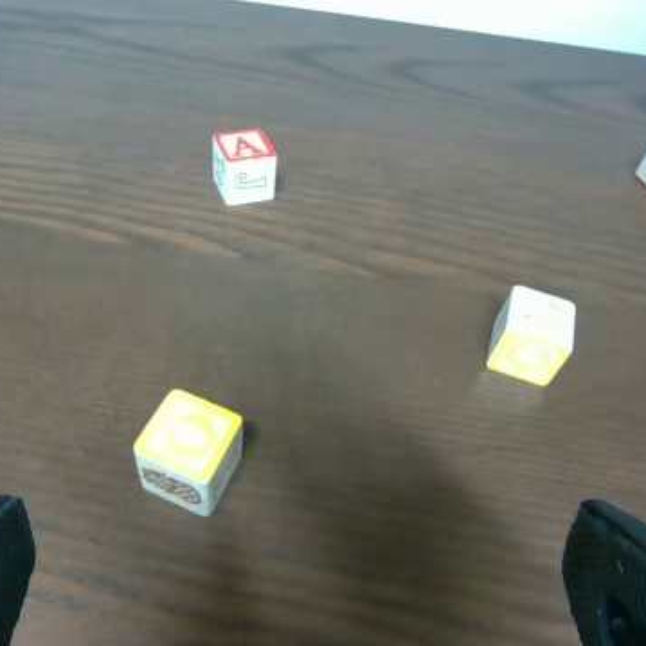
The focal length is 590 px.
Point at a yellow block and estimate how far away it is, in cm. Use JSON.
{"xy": [188, 436], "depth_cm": 20.7}
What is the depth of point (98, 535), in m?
0.21
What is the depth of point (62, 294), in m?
0.29
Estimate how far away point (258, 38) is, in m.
0.49
